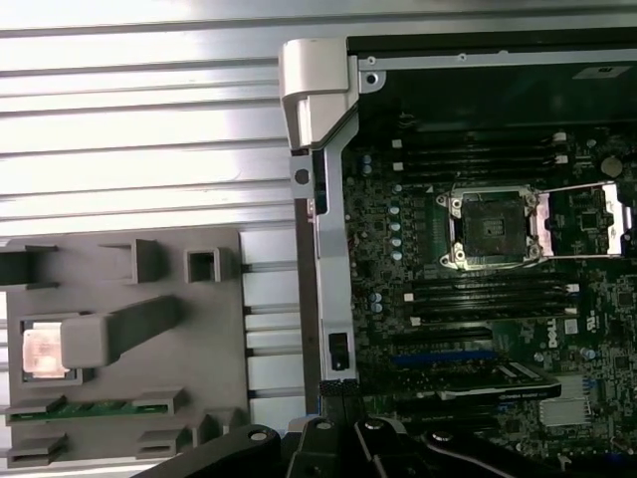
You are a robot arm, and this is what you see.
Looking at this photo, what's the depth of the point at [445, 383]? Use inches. 11.7 in
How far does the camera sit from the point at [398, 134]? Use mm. 356 mm
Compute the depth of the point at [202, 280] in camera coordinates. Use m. 0.357 m
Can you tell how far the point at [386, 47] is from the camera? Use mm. 212 mm
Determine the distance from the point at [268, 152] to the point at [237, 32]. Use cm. 12.3 cm
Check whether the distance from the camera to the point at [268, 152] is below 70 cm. yes
